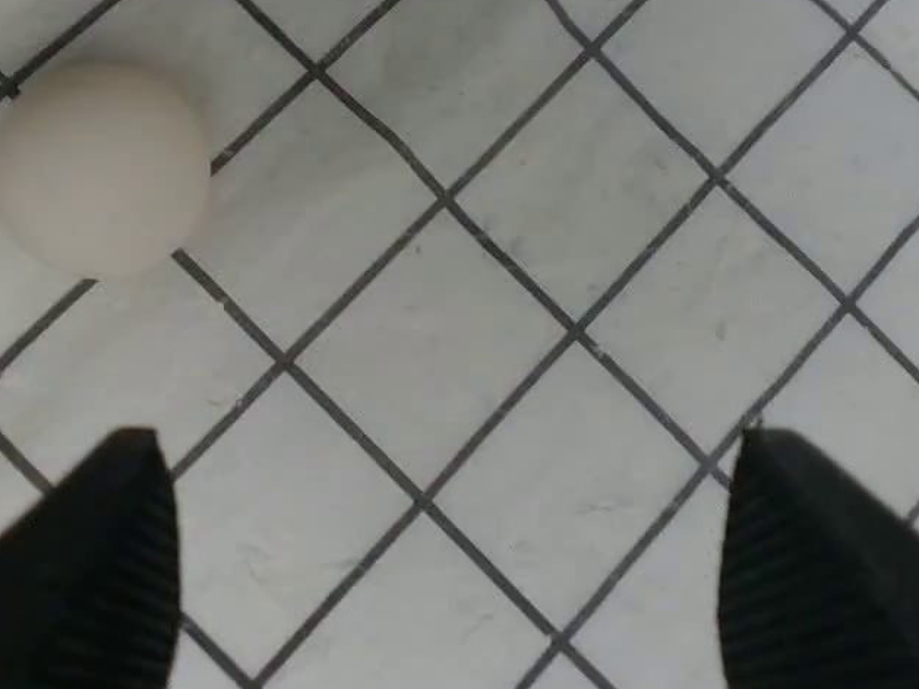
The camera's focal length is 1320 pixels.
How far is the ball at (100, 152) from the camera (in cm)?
24.2
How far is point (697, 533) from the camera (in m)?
0.278
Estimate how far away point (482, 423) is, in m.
0.273
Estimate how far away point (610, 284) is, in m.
0.284
